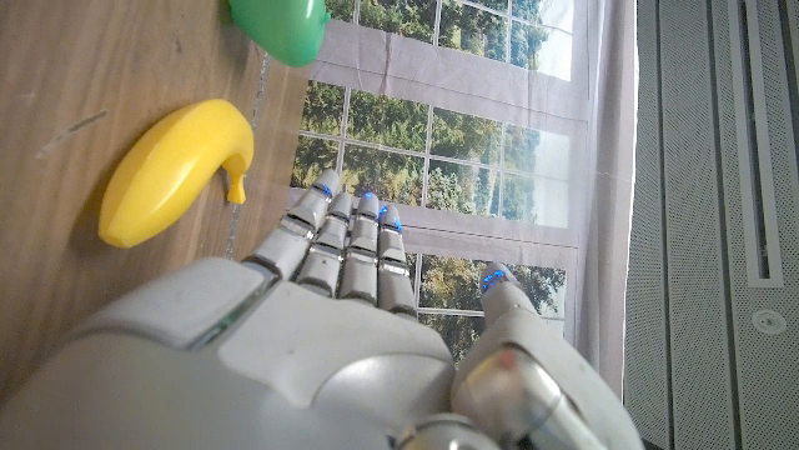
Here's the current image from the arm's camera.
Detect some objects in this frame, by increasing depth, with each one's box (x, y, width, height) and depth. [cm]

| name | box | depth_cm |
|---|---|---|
| yellow banana | [99, 99, 154, 149] | 13.9 |
| green plastic object | [230, 0, 101, 68] | 22.8 |
| window print curtain | [290, 0, 345, 392] | 71.4 |

